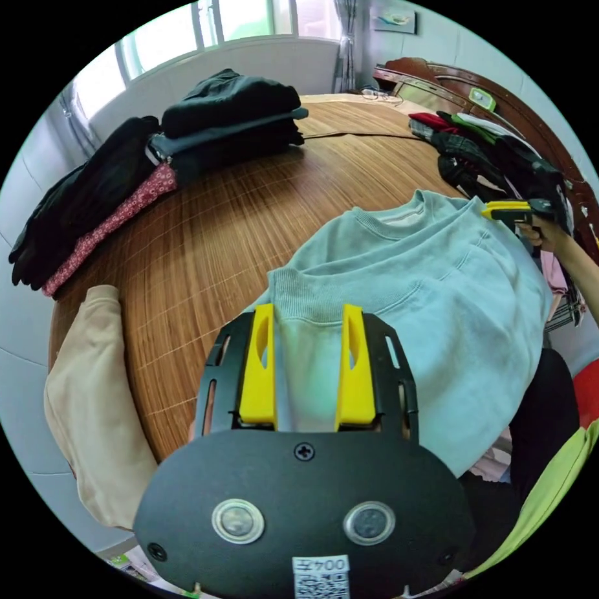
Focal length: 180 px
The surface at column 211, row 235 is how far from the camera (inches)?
Its depth is about 11.6 inches.
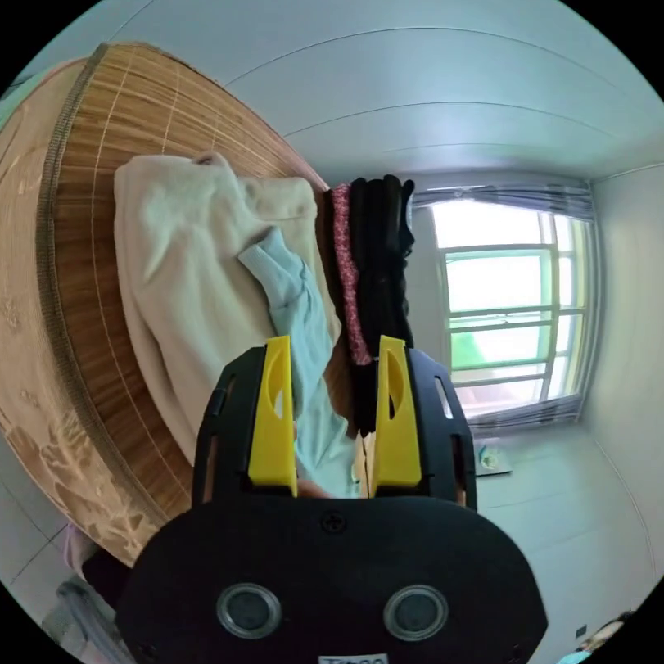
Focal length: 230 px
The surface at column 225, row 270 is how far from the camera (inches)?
Its depth is about 7.9 inches.
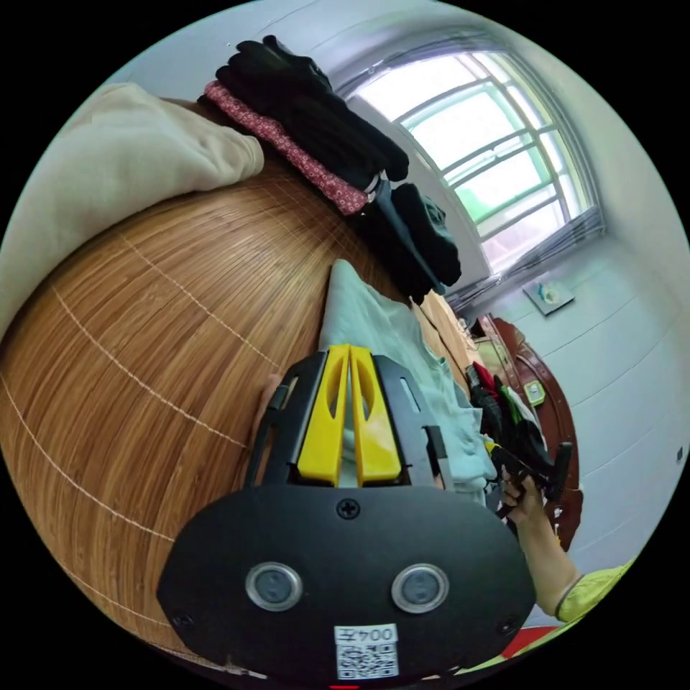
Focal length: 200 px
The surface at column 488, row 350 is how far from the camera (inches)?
Its depth is about 70.2 inches.
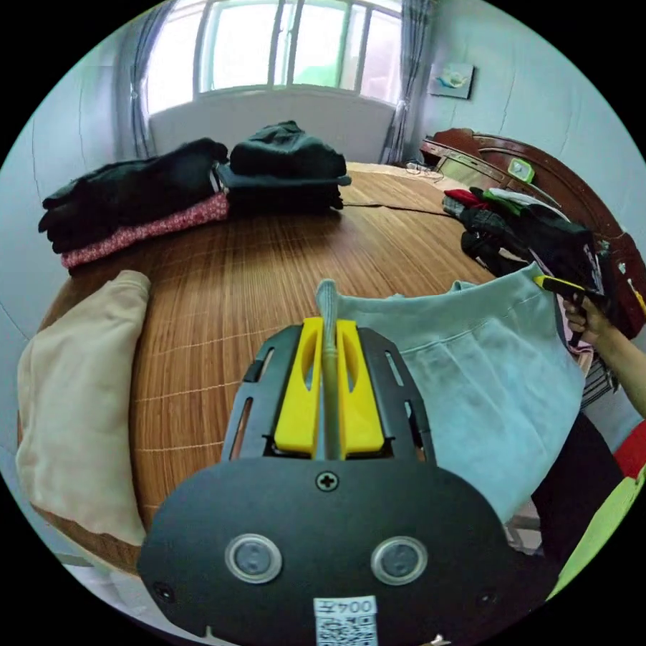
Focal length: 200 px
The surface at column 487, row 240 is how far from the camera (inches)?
Its depth is about 22.1 inches.
